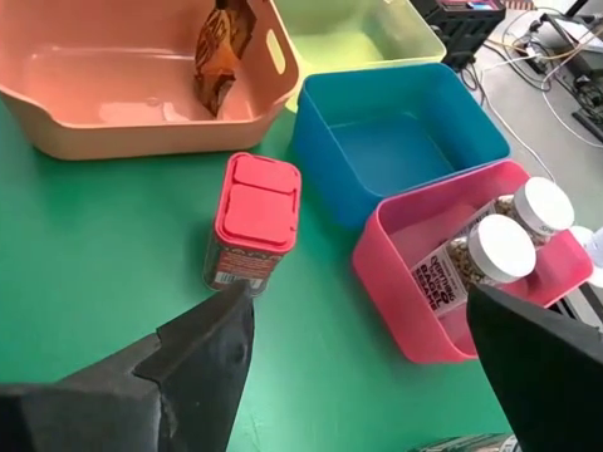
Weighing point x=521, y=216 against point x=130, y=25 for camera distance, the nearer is point x=521, y=216.
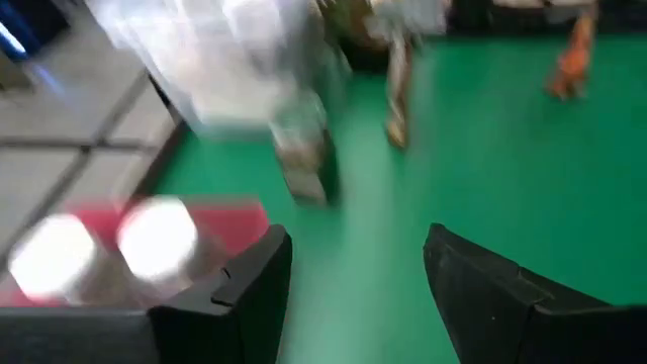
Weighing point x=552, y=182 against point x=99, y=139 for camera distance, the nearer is point x=552, y=182.
